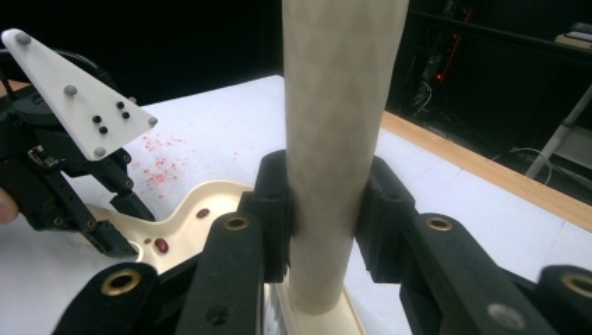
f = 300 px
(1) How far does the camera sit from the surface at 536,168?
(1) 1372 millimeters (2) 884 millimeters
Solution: (1) 1372 millimeters
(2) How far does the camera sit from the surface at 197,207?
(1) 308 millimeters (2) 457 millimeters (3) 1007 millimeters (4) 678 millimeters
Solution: (1) 308 millimeters
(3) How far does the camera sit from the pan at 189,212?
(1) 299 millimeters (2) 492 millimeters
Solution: (1) 299 millimeters
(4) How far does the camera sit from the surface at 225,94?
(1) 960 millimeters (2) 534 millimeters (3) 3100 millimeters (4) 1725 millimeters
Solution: (2) 534 millimeters
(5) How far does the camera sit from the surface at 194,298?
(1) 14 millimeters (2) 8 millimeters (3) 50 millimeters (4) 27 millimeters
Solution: (3) 50 millimeters
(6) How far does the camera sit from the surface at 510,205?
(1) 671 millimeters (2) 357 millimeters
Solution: (2) 357 millimeters
